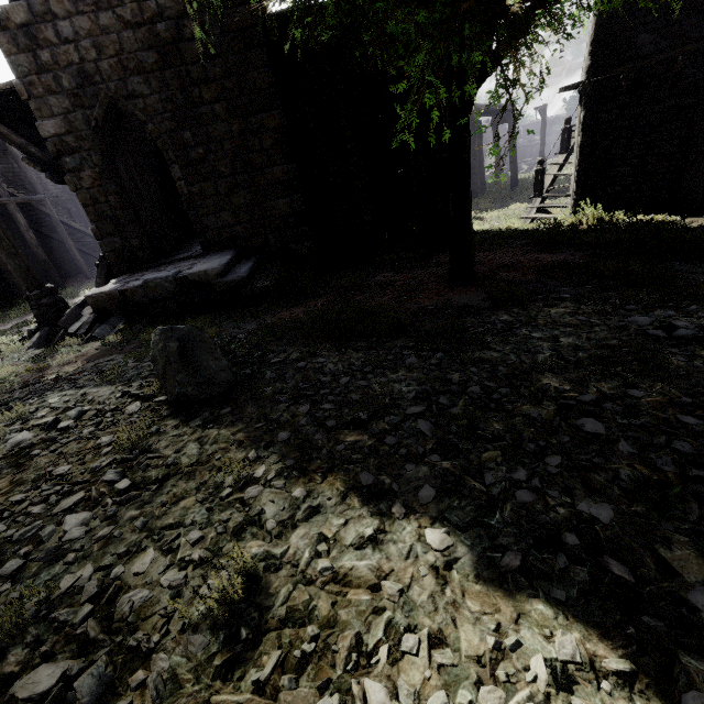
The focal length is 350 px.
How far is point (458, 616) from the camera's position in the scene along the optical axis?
182cm

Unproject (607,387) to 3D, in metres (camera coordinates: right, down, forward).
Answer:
(2.48, 0.35, 3.42)

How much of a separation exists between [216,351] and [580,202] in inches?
479

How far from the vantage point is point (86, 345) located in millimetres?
7859

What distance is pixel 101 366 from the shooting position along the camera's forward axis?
20.6 ft

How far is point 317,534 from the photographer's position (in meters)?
2.38

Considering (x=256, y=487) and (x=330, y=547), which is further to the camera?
(x=256, y=487)

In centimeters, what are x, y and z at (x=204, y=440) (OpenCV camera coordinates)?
(-150, 90, 358)

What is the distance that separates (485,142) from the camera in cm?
5609

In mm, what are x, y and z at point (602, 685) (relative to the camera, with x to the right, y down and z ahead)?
(1066, 1422, 1499)

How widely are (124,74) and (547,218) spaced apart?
1377 cm

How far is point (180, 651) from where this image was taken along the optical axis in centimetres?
184

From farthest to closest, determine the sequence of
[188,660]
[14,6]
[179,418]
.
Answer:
[14,6], [179,418], [188,660]

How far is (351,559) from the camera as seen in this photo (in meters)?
2.18

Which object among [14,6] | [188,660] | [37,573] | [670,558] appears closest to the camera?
[188,660]

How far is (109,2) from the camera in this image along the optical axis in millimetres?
7922

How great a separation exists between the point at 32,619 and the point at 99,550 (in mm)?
458

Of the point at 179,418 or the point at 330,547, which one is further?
the point at 179,418

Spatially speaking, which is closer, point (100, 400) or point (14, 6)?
point (100, 400)

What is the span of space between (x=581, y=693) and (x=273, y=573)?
1.61 meters

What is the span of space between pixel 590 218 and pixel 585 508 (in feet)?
37.0

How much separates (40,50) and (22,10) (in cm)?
68

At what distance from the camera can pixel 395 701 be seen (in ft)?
5.09
